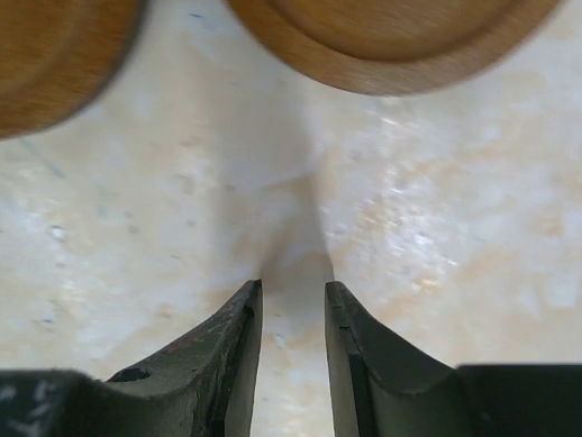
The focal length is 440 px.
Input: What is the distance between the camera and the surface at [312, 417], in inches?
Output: 6.7 inches
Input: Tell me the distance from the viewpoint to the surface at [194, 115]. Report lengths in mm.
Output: 135 millimetres
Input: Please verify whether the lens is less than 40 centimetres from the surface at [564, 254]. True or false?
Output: true
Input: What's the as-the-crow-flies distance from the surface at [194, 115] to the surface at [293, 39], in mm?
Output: 38 millimetres
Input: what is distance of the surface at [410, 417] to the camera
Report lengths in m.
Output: 0.046 metres
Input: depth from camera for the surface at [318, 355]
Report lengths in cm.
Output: 16.2 centimetres
